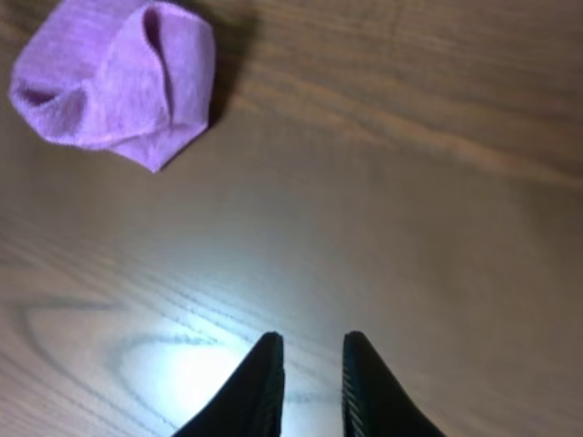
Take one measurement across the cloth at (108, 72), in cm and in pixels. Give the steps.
Real size ≈ 14.4 cm
Edge pixels: (25, 48), (208, 101)
Size in pixels = sqrt((208 - 25)^2 + (101 - 48)^2) = 191 px
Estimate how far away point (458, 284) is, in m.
0.28
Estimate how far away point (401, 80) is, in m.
0.29
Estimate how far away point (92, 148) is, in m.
0.30
